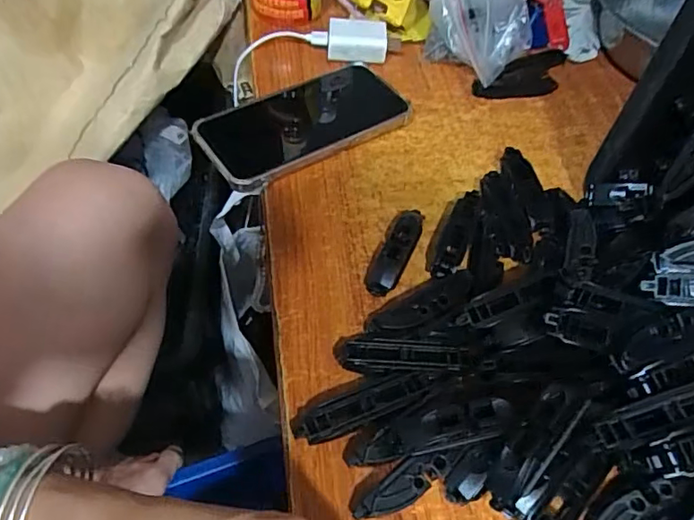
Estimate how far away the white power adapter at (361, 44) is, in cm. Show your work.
Opposite edges: (326, 44), (389, 44)
Physical size ≈ 5.9 cm
Apparent size = 389 - 326 = 63 px
Focal length ≈ 550 px
Depth = focal length * physical size / apparent size = 550 * 5.9 / 63 = 51.5 cm
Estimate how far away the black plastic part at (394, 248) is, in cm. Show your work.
Opposite edges: (416, 209), (372, 296)
Physical size ≈ 6.7 cm
Apparent size = sqrt((416 - 372)^2 + (296 - 209)^2) = 97 px
Depth = focal length * physical size / apparent size = 550 * 6.7 / 97 = 38.0 cm
